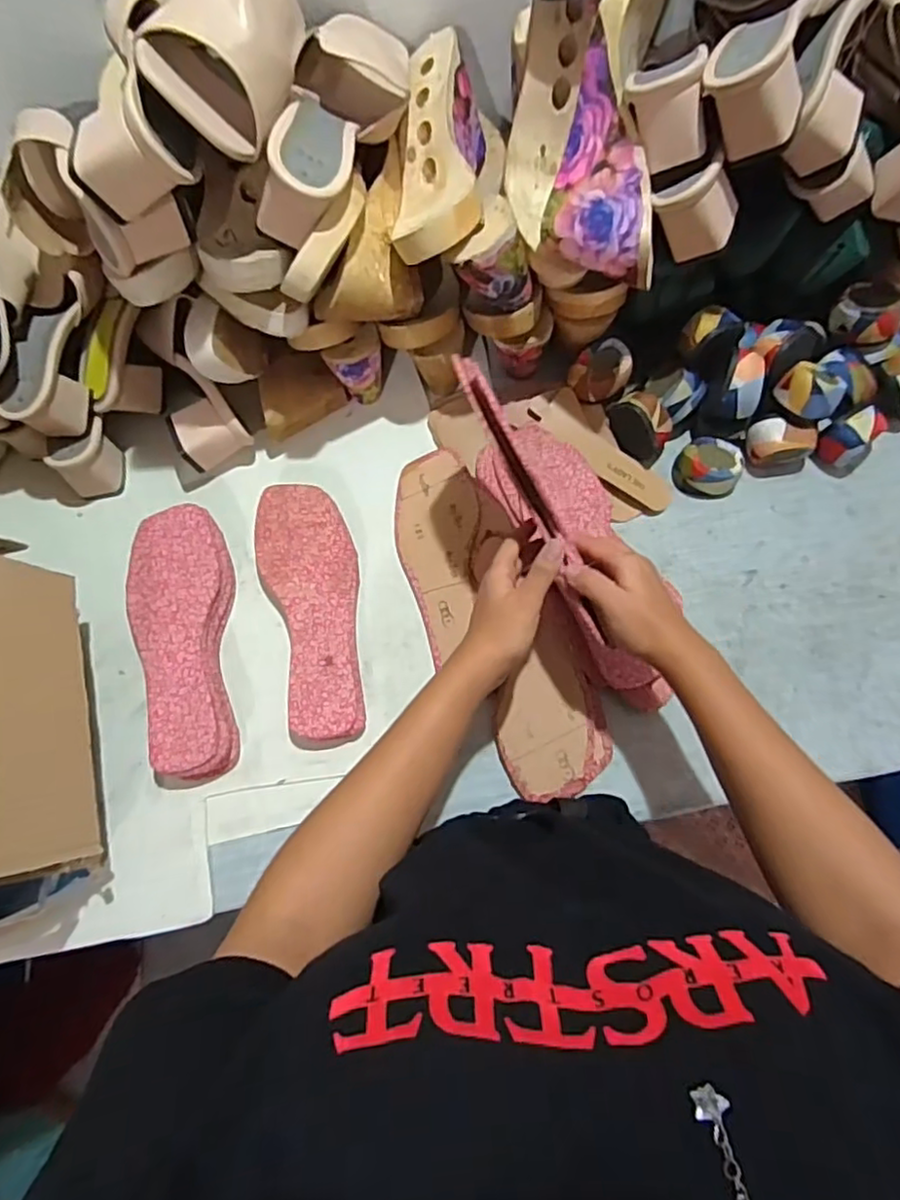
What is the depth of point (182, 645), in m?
0.58
